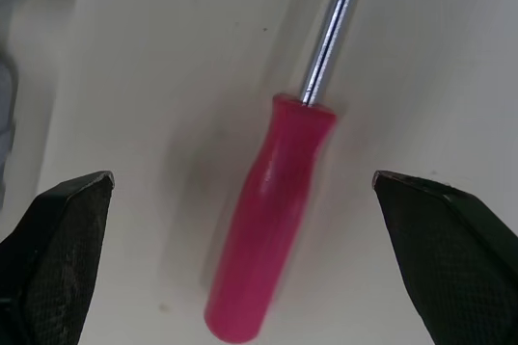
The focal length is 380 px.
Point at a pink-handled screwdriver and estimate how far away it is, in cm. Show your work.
Pixel: (266, 218)
Opposite edges: (272, 117), (326, 135)
Apparent size = √((326 − 272)² + (135 − 117)²) = 57 px
Real size ≈ 1.6 cm
Distance from the camera = focal length × real size ÷ apparent size = 380 × 1.6 ÷ 57 = 10.7 cm
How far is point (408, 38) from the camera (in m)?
0.106
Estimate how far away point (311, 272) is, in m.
0.130
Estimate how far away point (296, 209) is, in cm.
11.2
